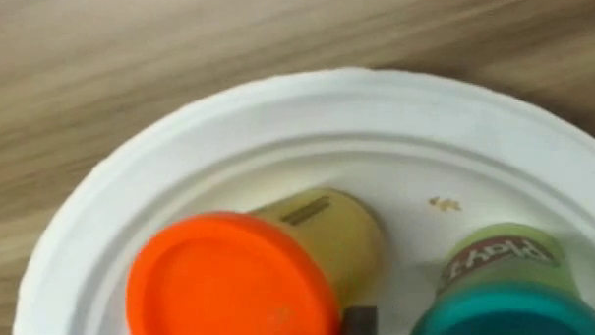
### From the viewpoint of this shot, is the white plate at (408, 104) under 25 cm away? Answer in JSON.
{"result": true}

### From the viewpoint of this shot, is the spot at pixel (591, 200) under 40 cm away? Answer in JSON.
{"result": true}

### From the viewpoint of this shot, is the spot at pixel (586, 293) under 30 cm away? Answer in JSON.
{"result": true}

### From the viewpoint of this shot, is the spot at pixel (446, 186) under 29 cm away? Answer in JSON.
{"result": true}

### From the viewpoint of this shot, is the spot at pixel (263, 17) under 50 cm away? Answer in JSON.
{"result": true}

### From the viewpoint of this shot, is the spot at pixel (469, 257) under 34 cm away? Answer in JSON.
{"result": true}

